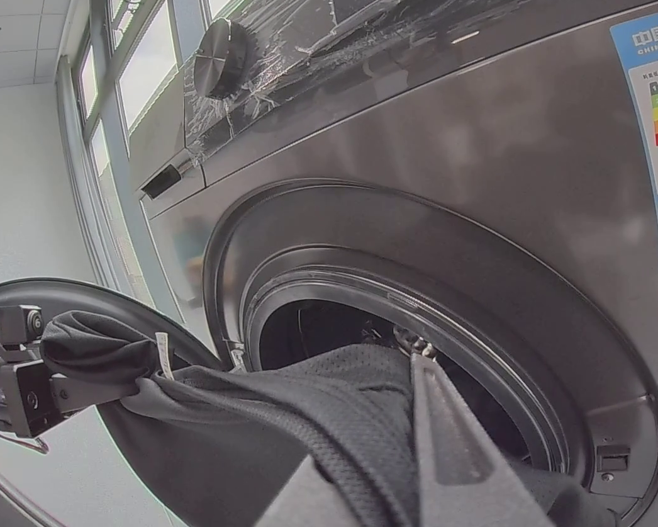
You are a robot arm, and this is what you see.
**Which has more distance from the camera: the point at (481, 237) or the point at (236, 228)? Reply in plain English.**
The point at (236, 228) is the farther one.

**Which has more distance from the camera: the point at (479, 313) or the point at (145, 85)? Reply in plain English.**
The point at (145, 85) is the farther one.

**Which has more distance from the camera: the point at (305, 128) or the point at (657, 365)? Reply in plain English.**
The point at (305, 128) is the farther one.

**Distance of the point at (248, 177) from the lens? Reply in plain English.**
I'd estimate 9.4 in.

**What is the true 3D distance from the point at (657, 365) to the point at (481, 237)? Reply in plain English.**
4.5 in

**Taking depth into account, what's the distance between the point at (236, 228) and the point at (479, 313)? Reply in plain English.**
Approximately 8.1 in.

